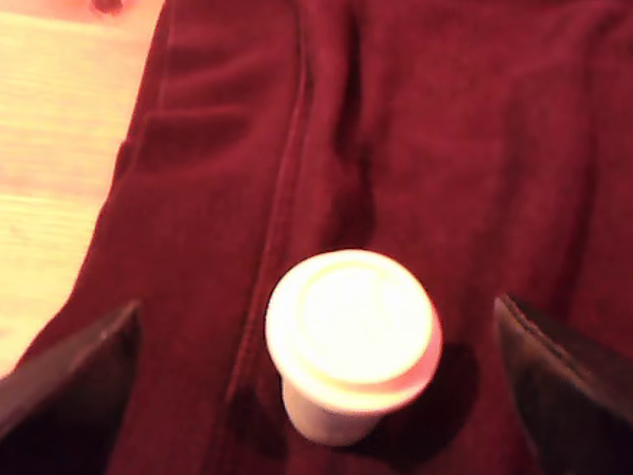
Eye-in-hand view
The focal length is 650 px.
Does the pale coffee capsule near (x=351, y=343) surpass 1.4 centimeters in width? Yes.
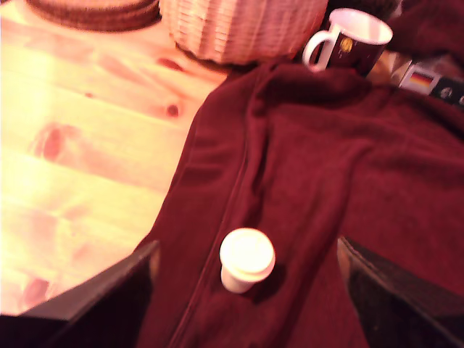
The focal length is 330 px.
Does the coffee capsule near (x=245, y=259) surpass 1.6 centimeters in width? Yes.
